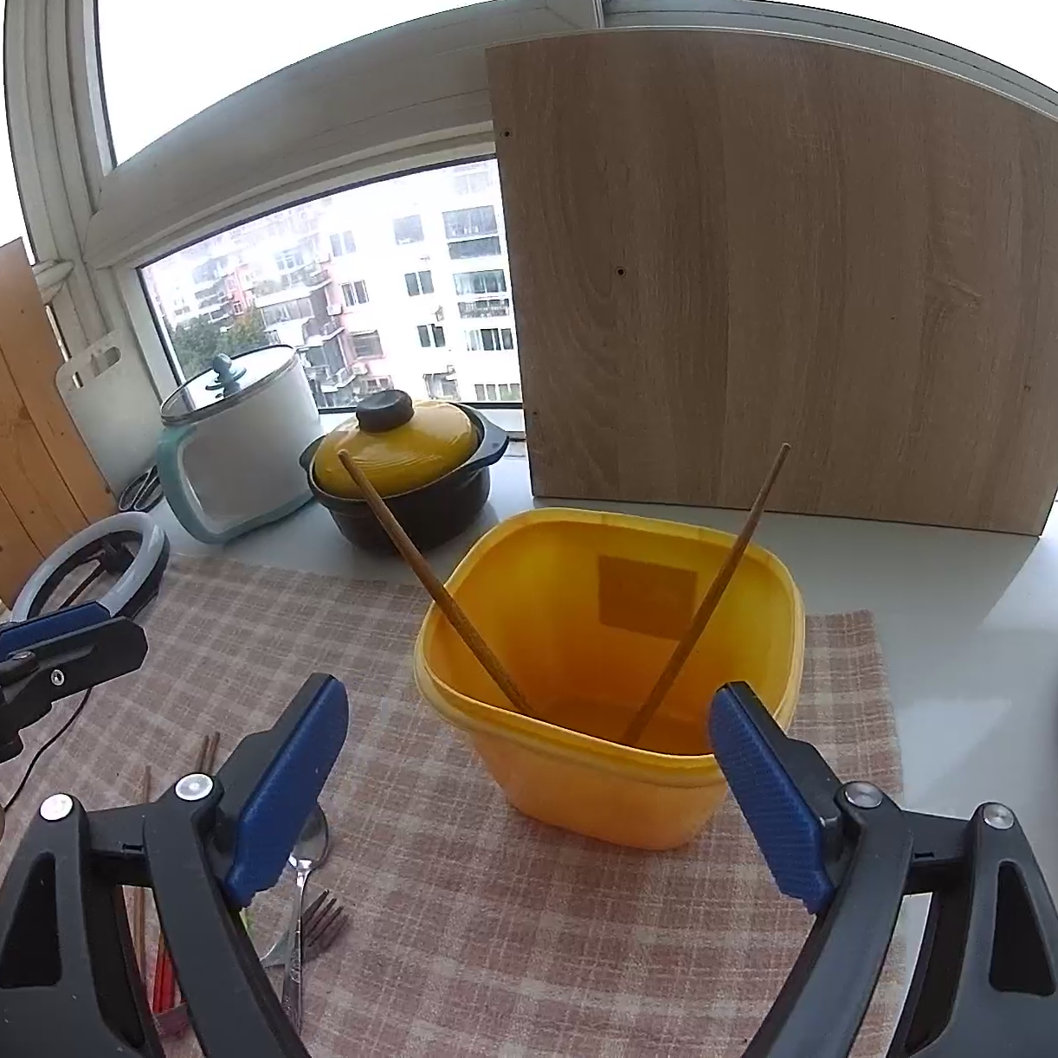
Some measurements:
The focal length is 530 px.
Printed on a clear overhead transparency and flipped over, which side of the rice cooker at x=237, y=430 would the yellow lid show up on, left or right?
left
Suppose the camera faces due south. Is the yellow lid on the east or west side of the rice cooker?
west
